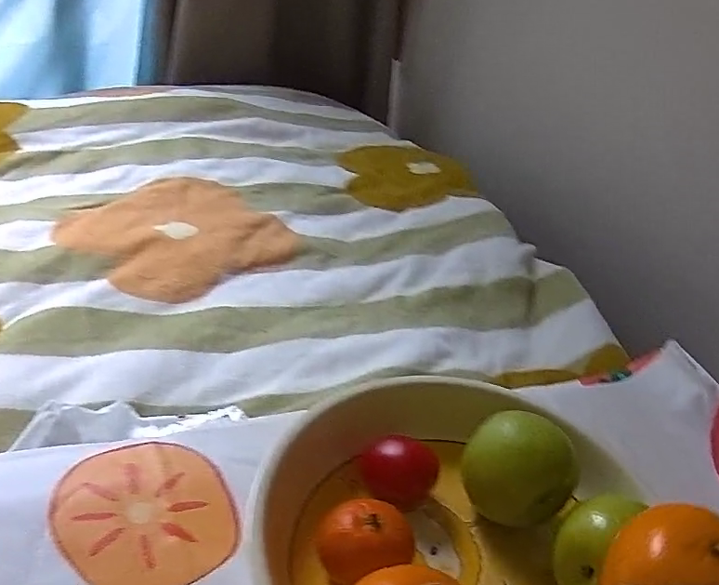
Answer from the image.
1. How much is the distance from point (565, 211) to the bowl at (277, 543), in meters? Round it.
They're about 0.98 meters apart.
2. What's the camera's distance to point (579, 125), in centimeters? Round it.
It's 106 centimeters away.
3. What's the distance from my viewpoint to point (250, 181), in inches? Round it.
38 inches or so.
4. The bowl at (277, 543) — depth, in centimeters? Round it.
25 centimeters.
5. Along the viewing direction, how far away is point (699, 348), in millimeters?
908 millimeters from the camera.
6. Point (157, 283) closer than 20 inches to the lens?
No
